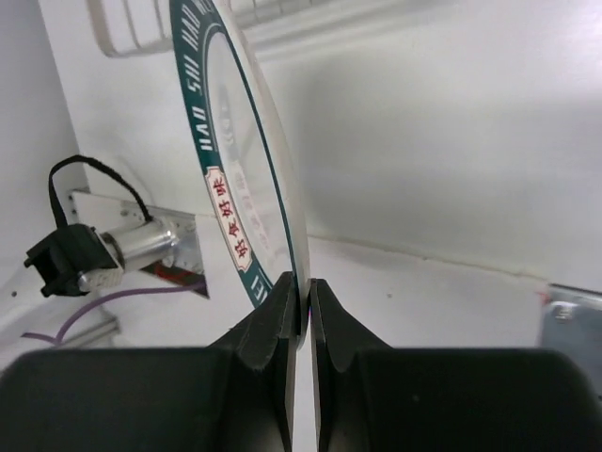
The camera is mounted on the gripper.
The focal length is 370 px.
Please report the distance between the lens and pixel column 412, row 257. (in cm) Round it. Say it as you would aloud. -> Thirty-two centimetres
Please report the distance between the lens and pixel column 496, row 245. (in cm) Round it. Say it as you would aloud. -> Twenty-eight centimetres
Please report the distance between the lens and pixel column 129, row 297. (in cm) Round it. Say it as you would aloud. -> Seventy-three centimetres
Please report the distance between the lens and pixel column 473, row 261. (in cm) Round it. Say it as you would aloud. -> Twenty-nine centimetres
